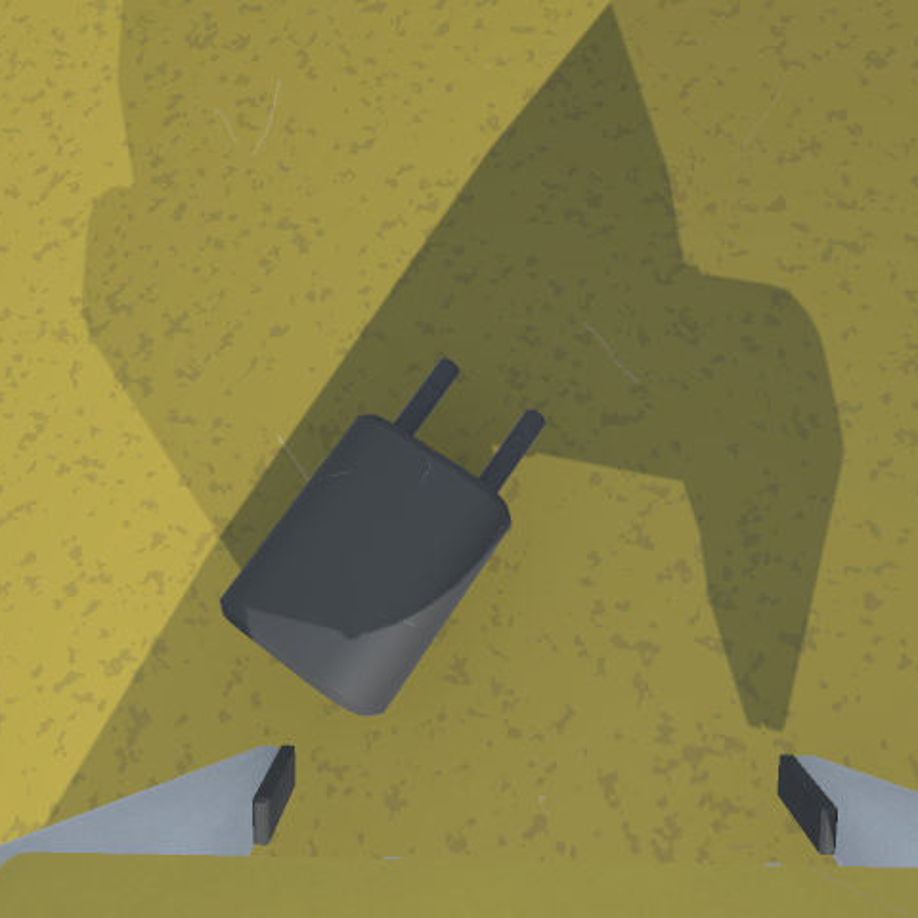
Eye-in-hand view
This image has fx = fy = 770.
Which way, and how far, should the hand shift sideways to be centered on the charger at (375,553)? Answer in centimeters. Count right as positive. -2.5
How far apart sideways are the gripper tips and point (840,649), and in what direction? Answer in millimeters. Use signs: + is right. 52
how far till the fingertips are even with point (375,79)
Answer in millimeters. 75
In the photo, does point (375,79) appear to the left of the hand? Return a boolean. True
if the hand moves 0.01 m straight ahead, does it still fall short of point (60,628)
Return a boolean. True
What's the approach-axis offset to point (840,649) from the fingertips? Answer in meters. 0.012
